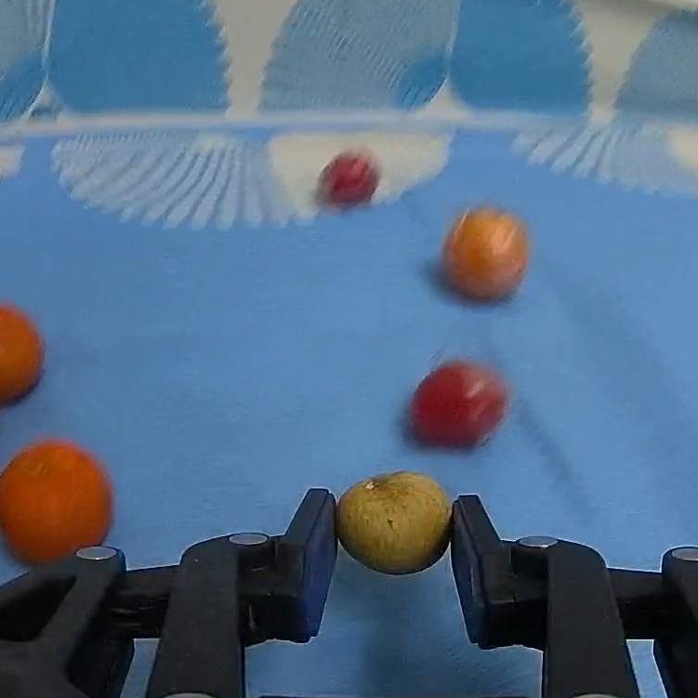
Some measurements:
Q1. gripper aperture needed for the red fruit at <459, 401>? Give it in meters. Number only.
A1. 0.031

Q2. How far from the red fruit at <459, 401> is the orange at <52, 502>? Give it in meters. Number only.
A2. 0.127

